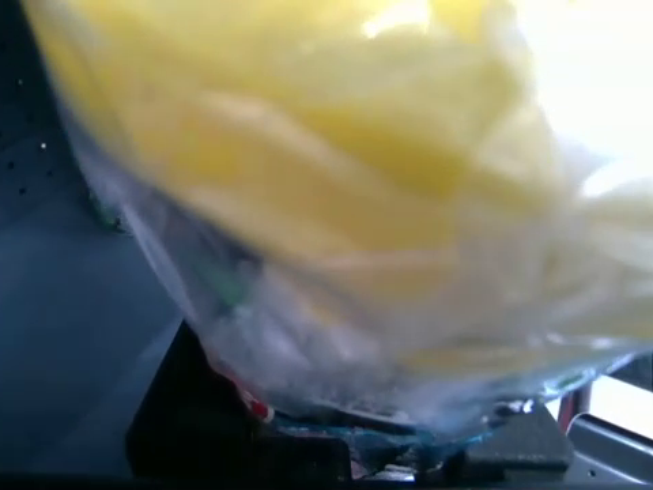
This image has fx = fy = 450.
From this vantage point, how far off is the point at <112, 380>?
10 in
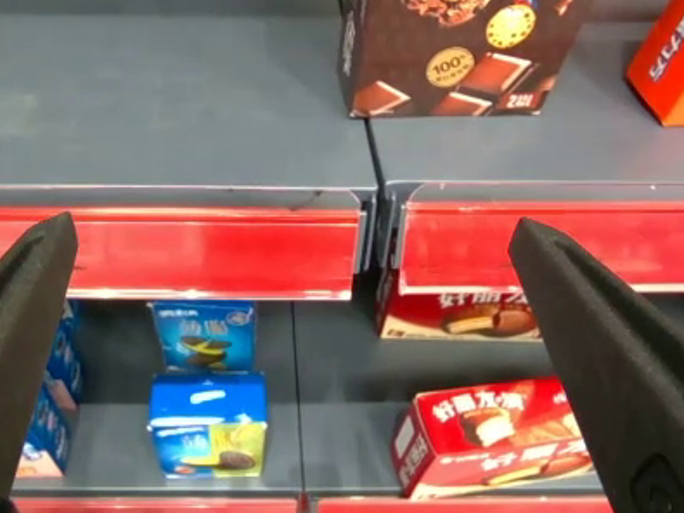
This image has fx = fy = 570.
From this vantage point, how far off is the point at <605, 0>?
14 in
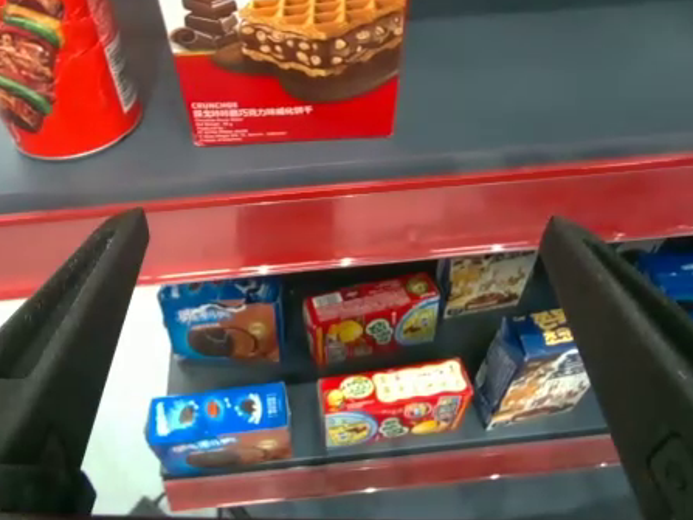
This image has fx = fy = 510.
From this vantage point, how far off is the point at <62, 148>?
9 in
